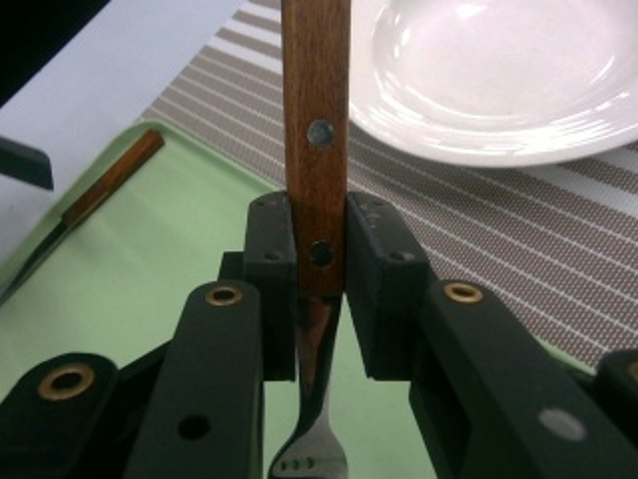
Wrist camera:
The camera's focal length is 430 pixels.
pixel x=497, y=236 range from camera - 227 millimeters
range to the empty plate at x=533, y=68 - 255 millimeters
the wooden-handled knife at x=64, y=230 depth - 314 millimeters
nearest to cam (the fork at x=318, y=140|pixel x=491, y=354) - pixel x=491, y=354
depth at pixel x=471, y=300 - 73 millimeters
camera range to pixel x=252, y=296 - 70 millimeters
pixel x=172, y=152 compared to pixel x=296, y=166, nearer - pixel x=296, y=166
